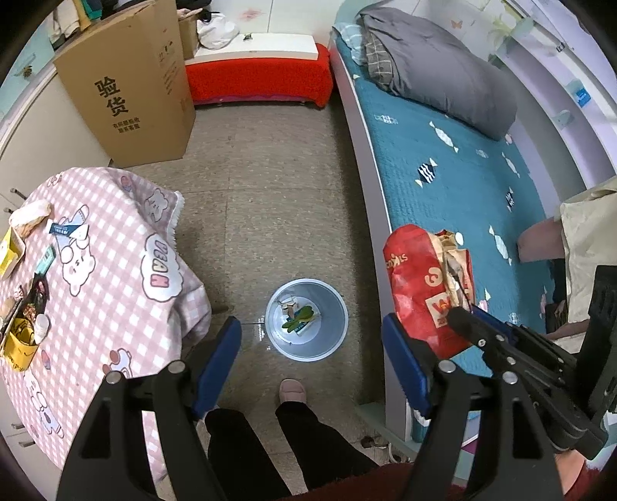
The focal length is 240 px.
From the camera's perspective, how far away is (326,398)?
2.826 ft

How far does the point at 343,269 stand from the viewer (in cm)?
101.5

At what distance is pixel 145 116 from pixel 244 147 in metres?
0.55

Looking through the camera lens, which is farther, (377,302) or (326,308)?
(377,302)

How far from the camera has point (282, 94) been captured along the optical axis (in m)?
1.10

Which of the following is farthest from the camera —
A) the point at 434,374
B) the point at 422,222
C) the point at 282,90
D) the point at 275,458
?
the point at 282,90

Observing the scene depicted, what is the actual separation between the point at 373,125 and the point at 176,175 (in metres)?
0.93

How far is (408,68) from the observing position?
0.66 metres

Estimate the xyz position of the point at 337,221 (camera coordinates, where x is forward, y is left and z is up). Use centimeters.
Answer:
(107.3, -12.4, 16.5)

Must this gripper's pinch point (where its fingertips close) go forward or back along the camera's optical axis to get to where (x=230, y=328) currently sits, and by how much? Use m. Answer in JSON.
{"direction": "back", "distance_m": 0.026}

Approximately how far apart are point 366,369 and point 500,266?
0.69 meters

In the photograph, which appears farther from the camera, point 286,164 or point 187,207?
point 286,164

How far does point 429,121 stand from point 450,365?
1.07 meters

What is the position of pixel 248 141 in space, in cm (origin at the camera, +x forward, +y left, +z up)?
(111.6, 32.5, 61.4)

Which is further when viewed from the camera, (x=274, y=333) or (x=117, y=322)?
(x=274, y=333)

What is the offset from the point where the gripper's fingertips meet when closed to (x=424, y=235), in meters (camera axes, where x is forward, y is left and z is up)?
(0.043, -0.092, 0.052)

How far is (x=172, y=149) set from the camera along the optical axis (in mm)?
957

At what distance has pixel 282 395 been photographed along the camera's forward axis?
2.652 ft

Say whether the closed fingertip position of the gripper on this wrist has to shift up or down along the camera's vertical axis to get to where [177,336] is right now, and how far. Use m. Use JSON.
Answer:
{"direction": "down", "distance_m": 0.053}

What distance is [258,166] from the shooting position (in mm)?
1084

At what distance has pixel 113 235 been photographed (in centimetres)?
22.2

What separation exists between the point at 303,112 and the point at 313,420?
59.47 inches

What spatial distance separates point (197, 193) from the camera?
994 millimetres

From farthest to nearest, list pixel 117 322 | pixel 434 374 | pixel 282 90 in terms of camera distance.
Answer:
pixel 282 90 > pixel 117 322 > pixel 434 374

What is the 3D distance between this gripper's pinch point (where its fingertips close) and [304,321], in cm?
78.2

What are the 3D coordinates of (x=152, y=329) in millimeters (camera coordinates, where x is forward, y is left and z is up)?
(206, 169, -77)

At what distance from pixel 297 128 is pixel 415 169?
2.544 ft
